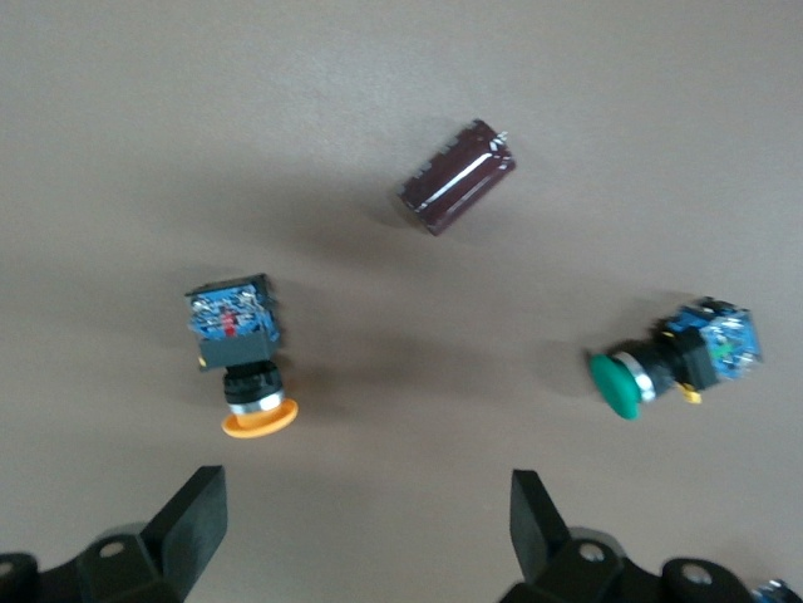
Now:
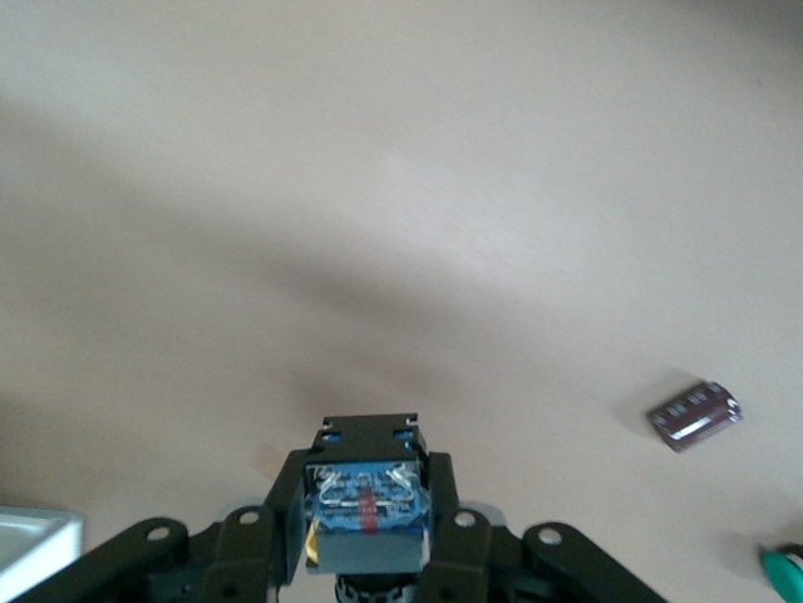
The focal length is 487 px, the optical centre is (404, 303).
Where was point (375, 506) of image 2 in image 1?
moved
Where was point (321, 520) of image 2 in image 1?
moved
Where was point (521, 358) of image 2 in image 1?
[195, 141]
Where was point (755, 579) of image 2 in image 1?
[587, 395]
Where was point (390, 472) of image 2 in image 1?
moved
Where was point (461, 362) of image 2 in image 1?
[110, 163]
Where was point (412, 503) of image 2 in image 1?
moved
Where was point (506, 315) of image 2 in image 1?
[153, 75]
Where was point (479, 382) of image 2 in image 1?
[147, 189]
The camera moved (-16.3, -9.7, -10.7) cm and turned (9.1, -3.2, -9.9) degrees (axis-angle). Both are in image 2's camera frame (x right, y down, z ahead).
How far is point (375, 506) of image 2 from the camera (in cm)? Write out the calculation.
Match in image 1: it moved, so can't triangulate
Depth ~ 14.4 cm
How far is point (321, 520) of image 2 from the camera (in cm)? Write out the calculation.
Match in image 1: it moved, so can't triangulate
Depth ~ 14.5 cm
